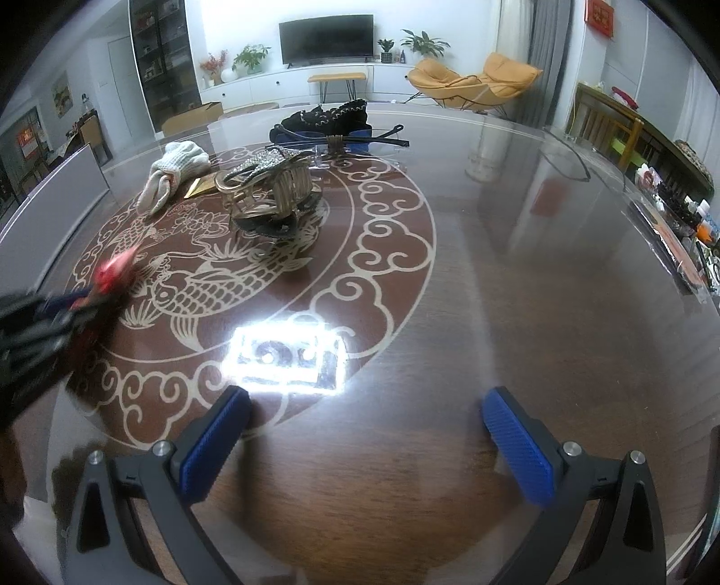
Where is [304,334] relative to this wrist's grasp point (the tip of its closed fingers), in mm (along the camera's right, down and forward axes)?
(-32, -24, 15)

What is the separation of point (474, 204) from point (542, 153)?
250 millimetres

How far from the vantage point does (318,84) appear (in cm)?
199.3

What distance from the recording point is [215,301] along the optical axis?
0.518 feet

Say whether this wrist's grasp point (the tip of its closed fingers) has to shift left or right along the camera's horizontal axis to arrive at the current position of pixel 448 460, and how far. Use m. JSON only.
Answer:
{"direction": "right", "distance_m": 0.037}

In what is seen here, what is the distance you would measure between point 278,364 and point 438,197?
0.596 feet

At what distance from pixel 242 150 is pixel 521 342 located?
391mm

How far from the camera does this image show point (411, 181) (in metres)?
0.231

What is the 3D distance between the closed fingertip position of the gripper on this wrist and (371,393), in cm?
0.5

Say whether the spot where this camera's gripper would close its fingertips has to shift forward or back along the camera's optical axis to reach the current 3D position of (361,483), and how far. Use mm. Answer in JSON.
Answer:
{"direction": "back", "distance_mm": 27}

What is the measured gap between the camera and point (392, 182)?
230mm

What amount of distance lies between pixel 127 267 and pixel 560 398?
31.2 centimetres

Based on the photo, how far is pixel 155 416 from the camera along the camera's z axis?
114 mm

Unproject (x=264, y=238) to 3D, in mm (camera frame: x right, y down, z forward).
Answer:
(-72, -52, 189)

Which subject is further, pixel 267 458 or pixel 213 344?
pixel 213 344

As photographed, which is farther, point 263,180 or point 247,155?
point 247,155

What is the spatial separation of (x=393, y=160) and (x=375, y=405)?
240 millimetres

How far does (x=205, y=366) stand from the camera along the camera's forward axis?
13.3 centimetres

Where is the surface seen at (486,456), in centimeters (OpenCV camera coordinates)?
(5.7, 6.7, 10.5)

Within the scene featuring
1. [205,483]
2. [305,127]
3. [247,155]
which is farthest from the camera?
[247,155]

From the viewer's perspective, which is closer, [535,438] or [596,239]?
[535,438]

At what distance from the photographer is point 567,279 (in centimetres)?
16.4

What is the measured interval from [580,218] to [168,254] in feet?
1.292

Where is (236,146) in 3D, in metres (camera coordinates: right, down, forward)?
(-0.184, -0.238, 0.323)

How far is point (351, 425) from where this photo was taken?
4.63 inches

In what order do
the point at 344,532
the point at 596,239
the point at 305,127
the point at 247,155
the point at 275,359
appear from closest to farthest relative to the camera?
the point at 344,532 < the point at 275,359 < the point at 596,239 < the point at 305,127 < the point at 247,155

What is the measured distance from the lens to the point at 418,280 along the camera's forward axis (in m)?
0.163
